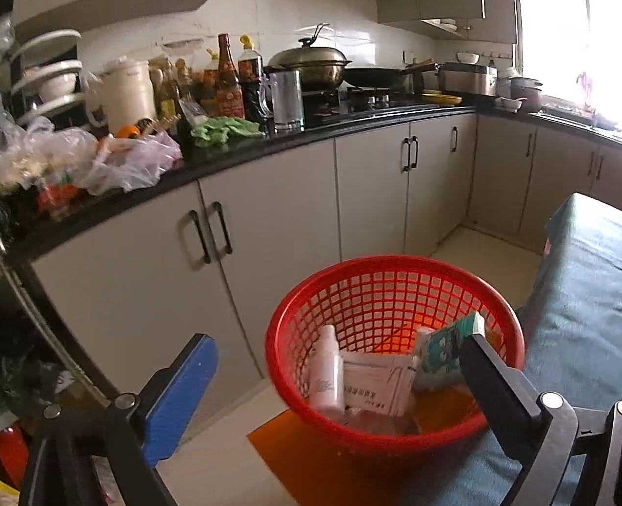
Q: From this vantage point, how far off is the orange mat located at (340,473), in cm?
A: About 27.0 centimeters.
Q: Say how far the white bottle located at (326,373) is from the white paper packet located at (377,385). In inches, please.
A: About 1.8 inches.
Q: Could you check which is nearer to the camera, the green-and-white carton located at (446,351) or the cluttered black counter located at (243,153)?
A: The green-and-white carton.
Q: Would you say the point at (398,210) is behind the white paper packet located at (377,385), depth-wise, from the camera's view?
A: Yes.
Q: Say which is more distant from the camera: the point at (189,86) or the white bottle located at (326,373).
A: The point at (189,86).
